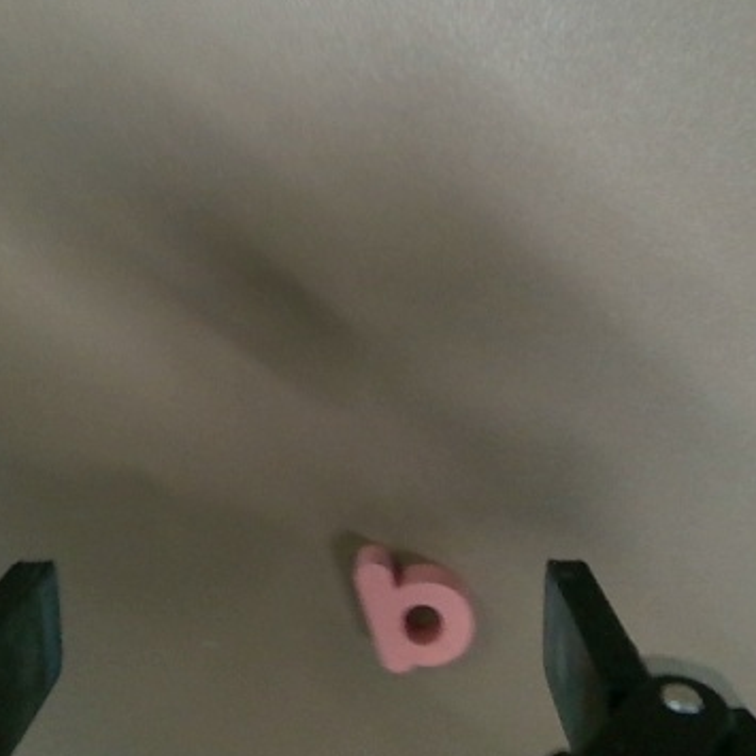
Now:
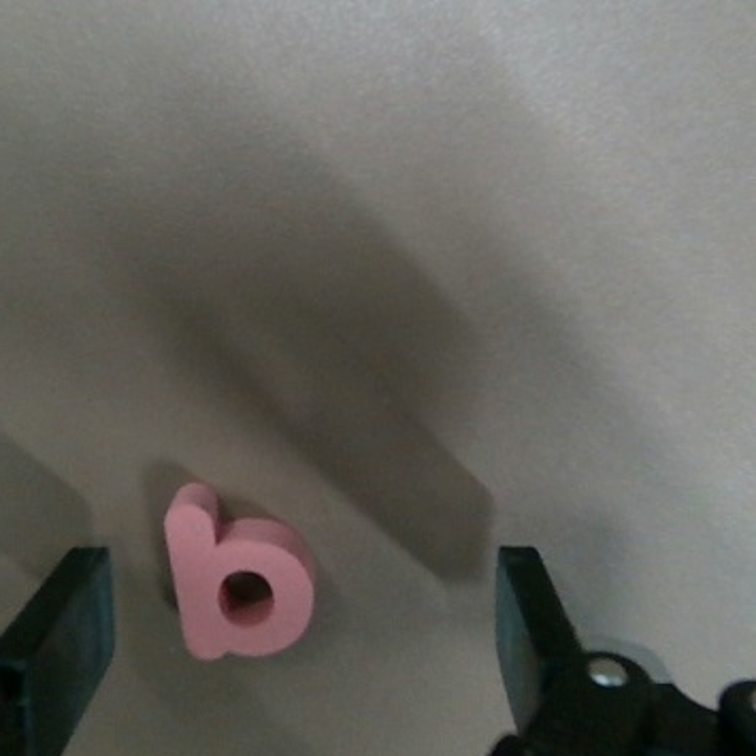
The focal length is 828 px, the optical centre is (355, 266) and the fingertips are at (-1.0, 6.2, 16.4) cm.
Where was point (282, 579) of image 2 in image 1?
[447, 607]
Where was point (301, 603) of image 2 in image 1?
[464, 623]
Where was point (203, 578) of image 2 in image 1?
[387, 614]
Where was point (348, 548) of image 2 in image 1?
[491, 577]
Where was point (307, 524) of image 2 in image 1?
[460, 564]
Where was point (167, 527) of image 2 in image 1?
[356, 581]
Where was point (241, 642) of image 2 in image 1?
[423, 656]
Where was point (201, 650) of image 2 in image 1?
[393, 666]
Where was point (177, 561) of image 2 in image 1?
[367, 604]
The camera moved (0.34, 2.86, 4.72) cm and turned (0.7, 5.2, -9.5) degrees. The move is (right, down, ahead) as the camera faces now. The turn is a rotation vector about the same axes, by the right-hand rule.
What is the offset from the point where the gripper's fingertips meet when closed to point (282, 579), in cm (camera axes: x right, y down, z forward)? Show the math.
Match in image 1: (447, 607)
Lens distortion: small
With the camera's turn undone = (447, 607) rotated by (-0.7, -5.2, 9.5) degrees = (314, 622)
Parallax in y = 622 − 579 = 43 px
Pixels from centre = 622 − 266 = 356 px
Depth = (focal length × move down − pixels from centre × move ahead) ÷ parallax = (828 × 2.86 − 356 × 4.72) ÷ 43 = (2368.08 − 1680.32) ÷ 43 = 687.76 ÷ 43 = 16.0 cm
Right of the camera = (x − centre x) × depth ÷ focal length = (282 − 355) × 16.0 ÷ 828 = -1.4 cm
Down from the camera = (y − centre y) × depth ÷ focal length = (579 − 266) × 16.0 ÷ 828 = 6.0 cm
Offset = (right, down, depth) − fingertips = (-1.4, 6.0, 16.0) − (-1.0, 6.2, 16.4) = (-0.4, -0.2, -0.4) cm
Between the fingers? yes
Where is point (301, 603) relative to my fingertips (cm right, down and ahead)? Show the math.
Match in image 1: (464, 623)
Lens distortion: small
With the camera's turn undone = (464, 623) rotated by (-0.7, -5.2, 9.5) degrees = (328, 640)
Parallax in y = 640 − 603 = 37 px
Pixels from centre = 640 − 266 = 374 px
Depth = (focal length × move down − pixels from centre × move ahead) ÷ parallax = (828 × 2.86 − 374 × 4.72) ÷ 37 = (2368.08 − 1765.28) ÷ 37 = 602.8 ÷ 37 = 16.3 cm
Right of the camera = (x − centre x) × depth ÷ focal length = (301 − 355) × 16.3 ÷ 828 = -1.1 cm
Down from the camera = (y − centre y) × depth ÷ focal length = (603 − 266) × 16.3 ÷ 828 = 6.6 cm
Offset = (right, down, depth) − fingertips = (-1.1, 6.6, 16.3) − (-1.0, 6.2, 16.4) = (-0.1, 0.4, -0.1) cm
Between the fingers? yes
